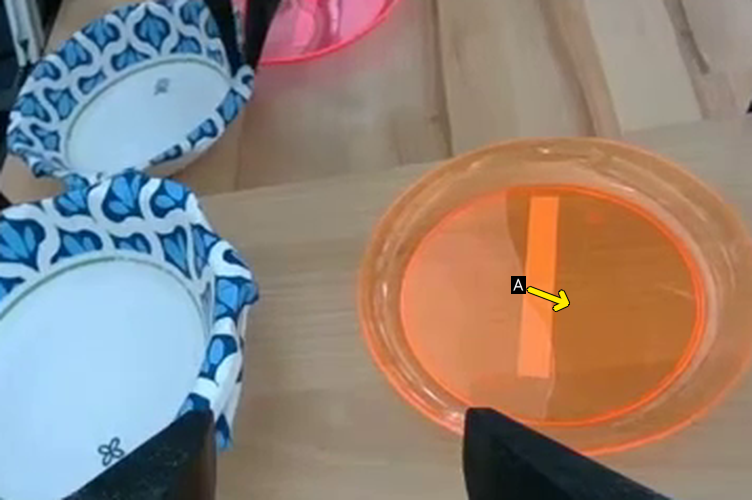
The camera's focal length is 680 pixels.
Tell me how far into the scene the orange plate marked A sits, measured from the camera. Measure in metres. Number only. 0.285
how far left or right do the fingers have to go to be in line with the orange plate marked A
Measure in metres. right by 0.109
